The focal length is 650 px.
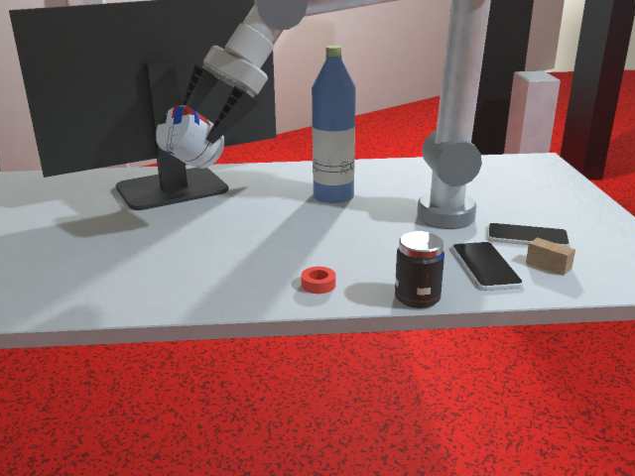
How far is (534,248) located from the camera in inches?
43.07

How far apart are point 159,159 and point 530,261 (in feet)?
2.526

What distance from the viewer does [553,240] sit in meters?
1.171

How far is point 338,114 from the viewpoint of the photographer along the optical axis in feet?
4.174

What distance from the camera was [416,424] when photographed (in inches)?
67.86

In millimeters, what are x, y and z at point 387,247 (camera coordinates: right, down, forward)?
(126, 17, 1171)

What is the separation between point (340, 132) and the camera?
1.289 m

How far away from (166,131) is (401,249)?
1.493ft

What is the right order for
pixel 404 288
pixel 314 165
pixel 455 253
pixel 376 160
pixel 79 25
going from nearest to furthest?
pixel 404 288 < pixel 455 253 < pixel 79 25 < pixel 314 165 < pixel 376 160

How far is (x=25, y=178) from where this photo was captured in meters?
1.509

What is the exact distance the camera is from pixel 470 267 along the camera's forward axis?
1.085m

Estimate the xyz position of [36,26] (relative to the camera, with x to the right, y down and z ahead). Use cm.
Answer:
(-51.6, -38.9, 117.9)

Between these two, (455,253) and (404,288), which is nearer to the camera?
(404,288)

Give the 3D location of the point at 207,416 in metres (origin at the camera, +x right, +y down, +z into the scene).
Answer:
(-0.298, 0.487, 1.755)

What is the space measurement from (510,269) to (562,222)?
0.250 metres

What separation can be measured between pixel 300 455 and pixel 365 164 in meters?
0.745

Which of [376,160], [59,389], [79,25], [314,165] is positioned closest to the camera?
[79,25]

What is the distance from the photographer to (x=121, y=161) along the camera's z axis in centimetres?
135.2

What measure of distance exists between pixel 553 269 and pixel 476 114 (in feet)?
4.596

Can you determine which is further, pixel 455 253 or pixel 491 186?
pixel 491 186

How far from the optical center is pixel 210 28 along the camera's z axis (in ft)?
4.377

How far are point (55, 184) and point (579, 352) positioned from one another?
1.577 metres

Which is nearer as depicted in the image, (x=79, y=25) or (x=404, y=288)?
(x=404, y=288)
